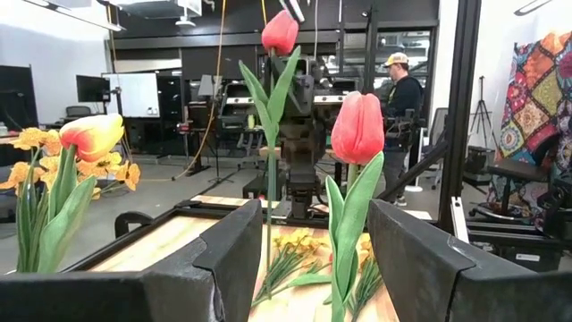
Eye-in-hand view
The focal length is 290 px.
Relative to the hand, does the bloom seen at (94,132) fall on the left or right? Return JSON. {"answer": "left"}
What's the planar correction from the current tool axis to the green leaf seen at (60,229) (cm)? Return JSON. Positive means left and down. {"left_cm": 17.1, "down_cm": 5.7}
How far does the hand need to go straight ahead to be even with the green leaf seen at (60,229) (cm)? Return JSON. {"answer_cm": 7.6}
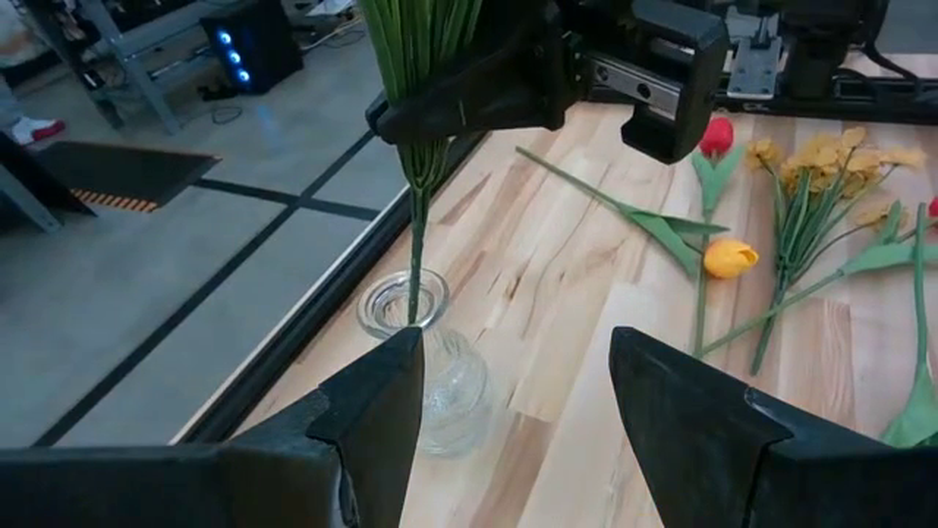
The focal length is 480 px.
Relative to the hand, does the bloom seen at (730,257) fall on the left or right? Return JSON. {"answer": "right"}
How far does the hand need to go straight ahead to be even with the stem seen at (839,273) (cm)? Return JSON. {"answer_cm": 26.4}
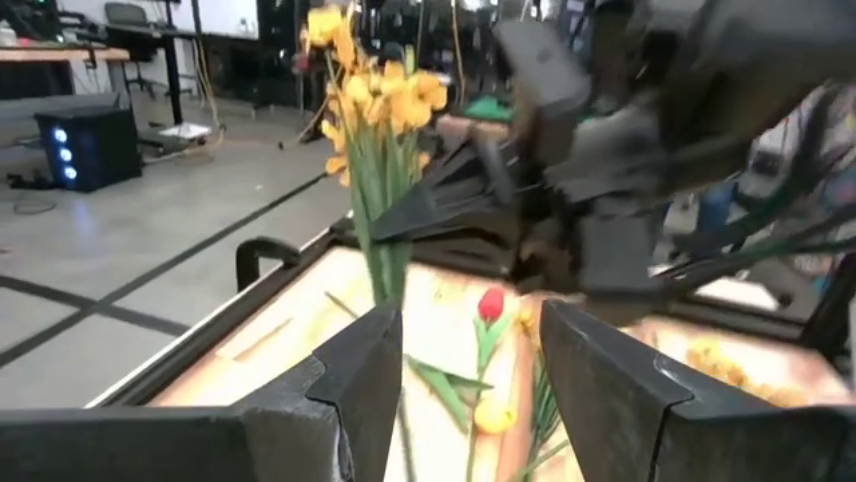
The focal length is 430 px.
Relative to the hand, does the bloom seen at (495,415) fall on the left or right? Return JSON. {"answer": "right"}
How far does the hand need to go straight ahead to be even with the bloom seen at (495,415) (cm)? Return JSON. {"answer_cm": 23.9}
